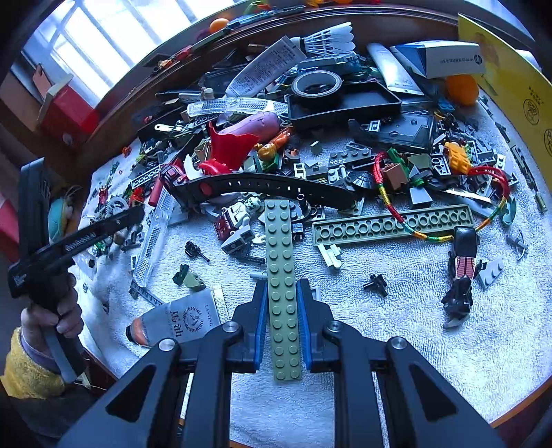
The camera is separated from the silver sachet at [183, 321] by 133 millimetres.
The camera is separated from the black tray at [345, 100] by 167 millimetres.
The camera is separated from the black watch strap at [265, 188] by 145 millimetres.
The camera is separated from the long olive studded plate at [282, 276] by 121 millimetres.
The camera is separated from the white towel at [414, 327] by 91 millimetres.
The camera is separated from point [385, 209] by 121 millimetres.
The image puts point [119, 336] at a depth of 158 millimetres.
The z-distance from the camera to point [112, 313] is 173 millimetres.
